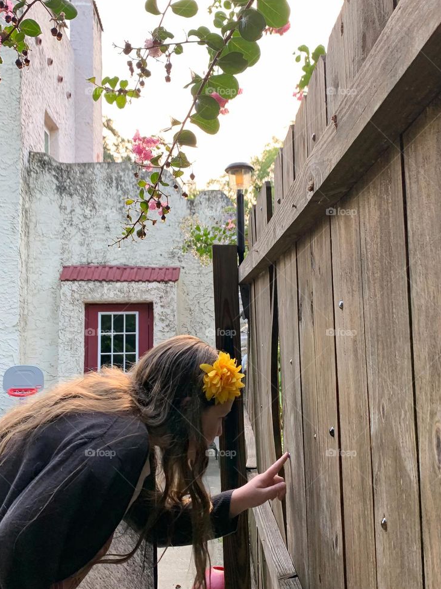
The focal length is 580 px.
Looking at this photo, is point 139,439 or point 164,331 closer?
point 139,439

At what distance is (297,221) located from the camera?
1.35 m

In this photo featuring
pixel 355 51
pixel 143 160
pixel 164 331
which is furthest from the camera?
pixel 164 331

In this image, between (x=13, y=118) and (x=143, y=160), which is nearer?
(x=143, y=160)

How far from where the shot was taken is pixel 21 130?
329 inches

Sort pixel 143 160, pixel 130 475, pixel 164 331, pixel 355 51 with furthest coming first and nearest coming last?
pixel 164 331
pixel 143 160
pixel 130 475
pixel 355 51

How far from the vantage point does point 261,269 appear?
7.40 ft

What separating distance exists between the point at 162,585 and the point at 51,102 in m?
8.07

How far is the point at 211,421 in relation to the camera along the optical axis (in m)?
1.68

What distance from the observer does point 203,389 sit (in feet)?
5.28

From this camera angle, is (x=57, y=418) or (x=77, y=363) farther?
(x=77, y=363)

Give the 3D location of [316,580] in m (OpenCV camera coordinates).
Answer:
(0.23, 0.68, 1.39)

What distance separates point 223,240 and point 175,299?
1.34 meters

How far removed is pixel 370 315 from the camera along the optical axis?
894 millimetres

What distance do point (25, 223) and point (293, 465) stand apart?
754 cm

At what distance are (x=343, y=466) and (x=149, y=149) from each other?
6.99 ft

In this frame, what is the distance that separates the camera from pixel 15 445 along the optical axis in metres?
1.50

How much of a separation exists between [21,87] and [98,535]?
8.25 metres

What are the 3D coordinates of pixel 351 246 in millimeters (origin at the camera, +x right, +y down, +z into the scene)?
(227, -82, 1006)

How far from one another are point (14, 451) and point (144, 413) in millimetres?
345

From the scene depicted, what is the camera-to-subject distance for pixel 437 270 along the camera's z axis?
2.07 ft

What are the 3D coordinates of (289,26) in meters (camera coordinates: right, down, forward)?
(0.25, -0.96, 2.08)

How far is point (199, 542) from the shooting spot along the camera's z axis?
1833mm
